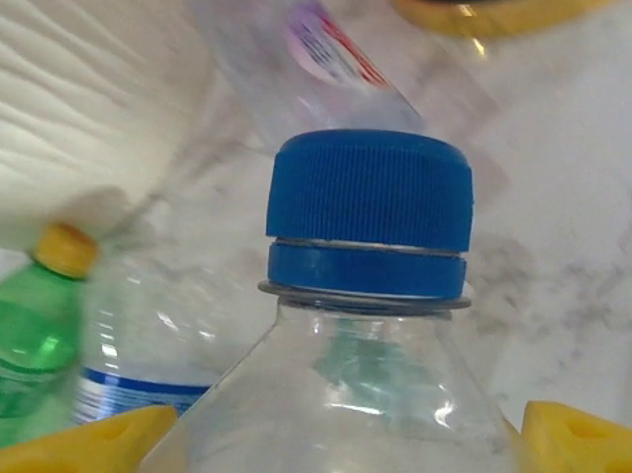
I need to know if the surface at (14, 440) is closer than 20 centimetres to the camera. Nope.
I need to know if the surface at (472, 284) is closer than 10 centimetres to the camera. Nope.
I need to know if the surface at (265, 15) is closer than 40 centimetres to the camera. Yep.
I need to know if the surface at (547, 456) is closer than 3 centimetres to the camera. Nope.
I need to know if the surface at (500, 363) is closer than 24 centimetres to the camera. Yep.
